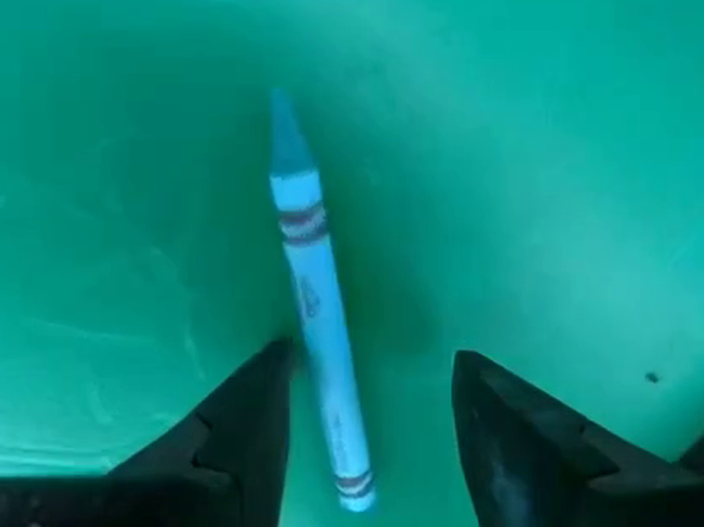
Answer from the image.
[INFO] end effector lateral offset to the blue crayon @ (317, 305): Left by 1.1 centimetres
